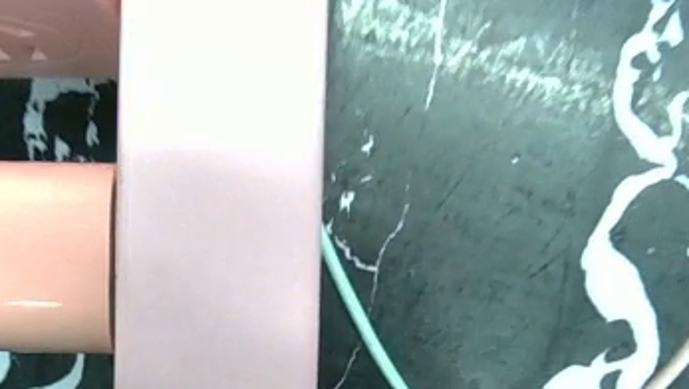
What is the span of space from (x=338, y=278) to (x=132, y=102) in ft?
0.334

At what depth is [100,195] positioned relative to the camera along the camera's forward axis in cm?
11.1

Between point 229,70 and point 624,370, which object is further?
point 624,370

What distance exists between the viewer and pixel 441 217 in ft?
0.670

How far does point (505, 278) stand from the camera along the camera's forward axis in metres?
0.204

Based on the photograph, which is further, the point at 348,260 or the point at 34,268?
the point at 348,260

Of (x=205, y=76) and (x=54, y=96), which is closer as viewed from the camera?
(x=205, y=76)

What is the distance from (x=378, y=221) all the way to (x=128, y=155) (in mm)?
101

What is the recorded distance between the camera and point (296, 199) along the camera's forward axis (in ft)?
0.370

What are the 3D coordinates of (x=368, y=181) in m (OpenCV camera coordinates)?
(0.005, -0.002, 0.204)

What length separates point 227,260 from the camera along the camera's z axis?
0.362ft

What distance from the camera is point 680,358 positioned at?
7.91 inches

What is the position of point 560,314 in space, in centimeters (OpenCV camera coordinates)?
(4.9, 2.8, 20.5)

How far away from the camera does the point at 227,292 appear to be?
0.361ft

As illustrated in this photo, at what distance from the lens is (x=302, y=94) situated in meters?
0.114

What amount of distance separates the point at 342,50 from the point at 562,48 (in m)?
0.048

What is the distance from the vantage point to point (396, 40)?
203 mm

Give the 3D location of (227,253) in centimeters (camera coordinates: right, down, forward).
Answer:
(-1.5, 0.8, 11.1)

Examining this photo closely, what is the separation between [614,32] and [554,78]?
0.051 ft
